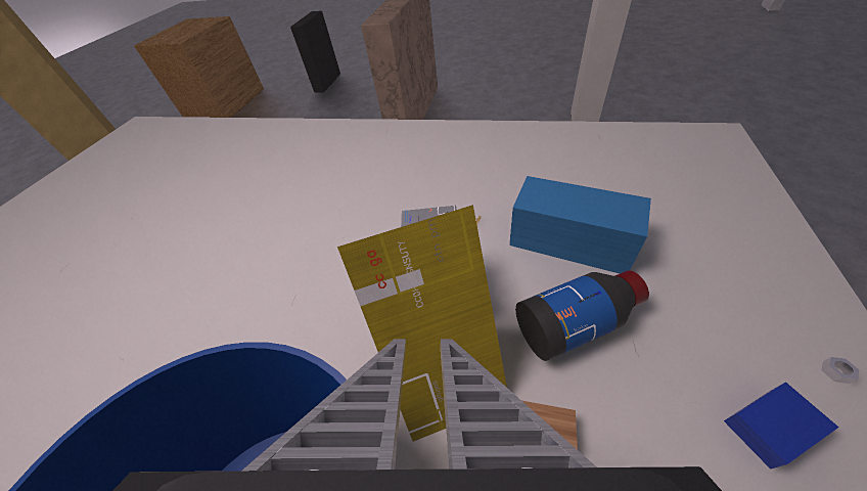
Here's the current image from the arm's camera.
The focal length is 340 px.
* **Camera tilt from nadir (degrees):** 42
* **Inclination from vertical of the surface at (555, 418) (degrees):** 90
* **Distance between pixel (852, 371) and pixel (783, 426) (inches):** 3.4
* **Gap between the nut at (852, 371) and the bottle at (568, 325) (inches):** 5.1
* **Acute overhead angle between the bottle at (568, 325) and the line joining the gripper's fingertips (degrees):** 21
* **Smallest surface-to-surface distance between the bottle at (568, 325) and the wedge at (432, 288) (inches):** 1.4
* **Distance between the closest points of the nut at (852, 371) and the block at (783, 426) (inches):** 1.8
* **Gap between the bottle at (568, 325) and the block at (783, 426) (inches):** 3.4
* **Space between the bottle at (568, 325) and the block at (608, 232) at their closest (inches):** 0.8
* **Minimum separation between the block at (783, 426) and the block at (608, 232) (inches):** 5.1
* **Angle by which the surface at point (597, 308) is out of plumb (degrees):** 59
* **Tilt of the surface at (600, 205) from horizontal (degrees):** 0
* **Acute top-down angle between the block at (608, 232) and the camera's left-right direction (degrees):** 25
